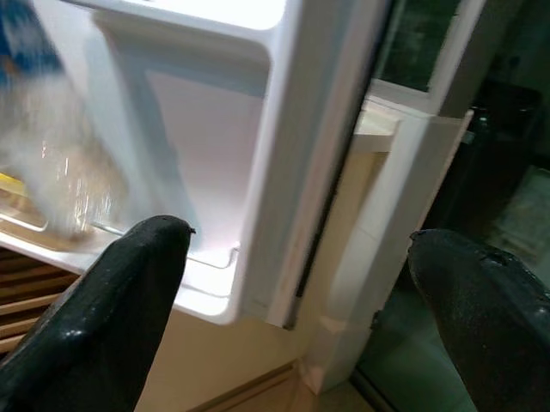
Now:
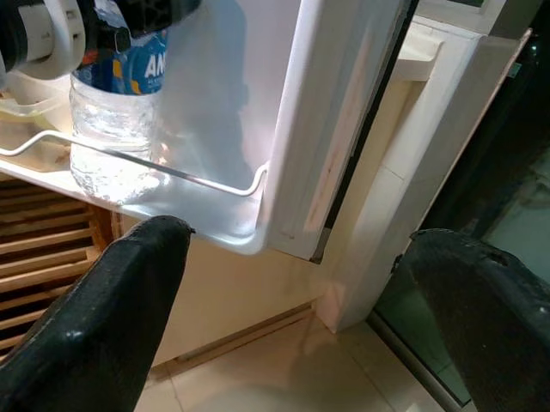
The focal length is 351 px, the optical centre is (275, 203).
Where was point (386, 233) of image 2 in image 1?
[364, 288]
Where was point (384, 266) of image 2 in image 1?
[365, 322]
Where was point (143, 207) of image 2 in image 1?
hidden
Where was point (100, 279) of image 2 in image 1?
on the gripper
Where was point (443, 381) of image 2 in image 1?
out of view
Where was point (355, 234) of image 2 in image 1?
[334, 290]
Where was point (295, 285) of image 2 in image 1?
[275, 345]
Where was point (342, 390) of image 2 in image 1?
out of view
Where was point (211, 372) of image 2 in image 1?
out of view
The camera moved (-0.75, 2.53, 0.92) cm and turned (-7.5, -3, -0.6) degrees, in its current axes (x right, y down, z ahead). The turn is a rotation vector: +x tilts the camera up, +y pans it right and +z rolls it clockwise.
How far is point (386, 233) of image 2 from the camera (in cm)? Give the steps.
In image 1: (364, 288)
Lens distortion: small
Without the rotation = (364, 288) rotated by (7.5, 3, 0.6) degrees = (381, 242)
Parallax in y = 242 - 233 = 9 px, too small to triangulate
Depth ≈ 81.8 cm
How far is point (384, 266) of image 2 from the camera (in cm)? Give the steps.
In image 1: (365, 322)
Lens distortion: small
Without the rotation = (365, 322) rotated by (7.5, 3, 0.6) degrees = (380, 275)
Parallax in y = 275 - 266 = 9 px, too small to triangulate
Depth ≈ 92.7 cm
